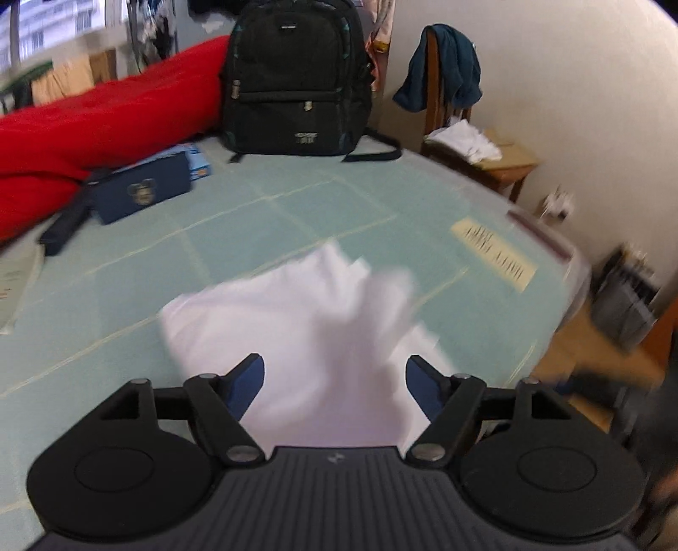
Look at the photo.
estimated depth of point (177, 131): 61 cm
distance from camera to the wooden chair near (446, 111): 115 cm
dist point (395, 199) to the wooden chair near (446, 111): 93 cm
true distance the dark blue case near (141, 190) to the teal garment near (445, 63): 114 cm
est. distance the red quilt near (105, 123) to point (593, 275): 192 cm
the dark blue case near (141, 190) camera range: 47 cm
the black backpack near (296, 80) range from camera: 57 cm
